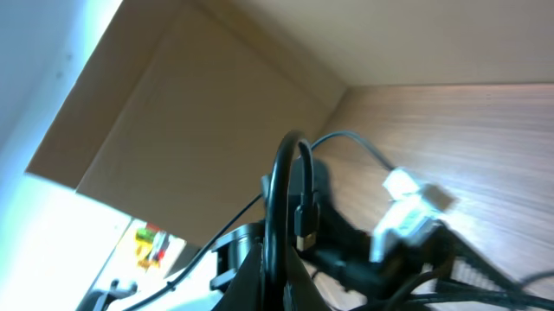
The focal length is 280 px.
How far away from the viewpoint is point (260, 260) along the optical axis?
78mm

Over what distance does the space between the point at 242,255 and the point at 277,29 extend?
0.789m

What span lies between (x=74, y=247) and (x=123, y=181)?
1609mm

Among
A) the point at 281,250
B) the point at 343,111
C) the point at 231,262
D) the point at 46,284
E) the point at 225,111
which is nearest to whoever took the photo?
the point at 281,250

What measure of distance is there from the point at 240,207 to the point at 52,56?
5.054ft

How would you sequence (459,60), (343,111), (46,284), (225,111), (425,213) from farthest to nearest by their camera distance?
(46,284) > (343,111) > (225,111) > (459,60) > (425,213)

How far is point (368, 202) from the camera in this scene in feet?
2.308

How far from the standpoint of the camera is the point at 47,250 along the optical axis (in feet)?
6.338

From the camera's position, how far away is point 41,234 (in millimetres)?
1897

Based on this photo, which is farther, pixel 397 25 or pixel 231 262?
pixel 397 25

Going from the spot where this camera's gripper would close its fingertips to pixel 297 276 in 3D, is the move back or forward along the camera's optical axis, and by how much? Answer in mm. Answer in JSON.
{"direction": "back", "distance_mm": 26}

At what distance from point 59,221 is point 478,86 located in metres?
2.414

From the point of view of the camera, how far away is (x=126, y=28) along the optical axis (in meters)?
0.766

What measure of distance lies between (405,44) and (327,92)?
410mm

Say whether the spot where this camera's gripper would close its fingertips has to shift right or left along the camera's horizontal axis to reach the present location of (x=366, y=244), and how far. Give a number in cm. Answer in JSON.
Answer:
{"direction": "right", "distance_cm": 8.8}

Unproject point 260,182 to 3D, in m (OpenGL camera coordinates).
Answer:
(-0.051, -0.102, -1.011)

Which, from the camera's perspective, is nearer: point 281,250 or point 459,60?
point 281,250

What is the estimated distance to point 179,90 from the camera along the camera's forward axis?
85.2 centimetres

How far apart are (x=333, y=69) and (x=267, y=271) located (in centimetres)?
99.7

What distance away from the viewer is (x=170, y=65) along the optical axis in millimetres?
829

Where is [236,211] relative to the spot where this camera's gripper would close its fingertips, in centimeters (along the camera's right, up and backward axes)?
(-13.3, -16.7, -90.3)

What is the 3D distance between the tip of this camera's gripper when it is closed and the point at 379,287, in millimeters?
177

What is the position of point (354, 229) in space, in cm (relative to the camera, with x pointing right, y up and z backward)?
(8.2, -7.7, -28.9)

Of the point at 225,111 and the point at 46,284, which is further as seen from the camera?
the point at 46,284

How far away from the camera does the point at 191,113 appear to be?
34.60 inches

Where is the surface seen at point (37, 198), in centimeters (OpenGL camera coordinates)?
(-156.4, -29.0, -183.6)

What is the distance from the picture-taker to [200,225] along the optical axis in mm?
969
